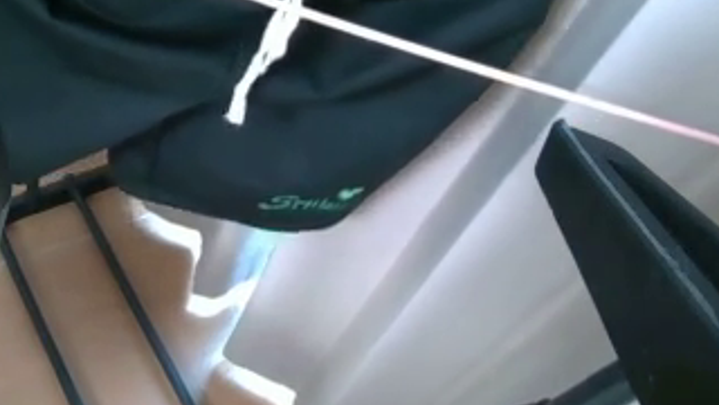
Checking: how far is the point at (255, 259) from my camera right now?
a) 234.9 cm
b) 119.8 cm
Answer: b
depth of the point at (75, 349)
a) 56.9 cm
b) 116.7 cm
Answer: b
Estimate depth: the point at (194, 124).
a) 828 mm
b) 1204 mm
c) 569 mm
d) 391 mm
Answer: c
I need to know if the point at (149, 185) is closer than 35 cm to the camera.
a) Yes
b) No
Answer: b
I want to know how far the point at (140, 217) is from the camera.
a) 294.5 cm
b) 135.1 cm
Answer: b
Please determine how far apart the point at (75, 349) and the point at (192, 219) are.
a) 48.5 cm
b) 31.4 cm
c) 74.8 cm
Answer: b
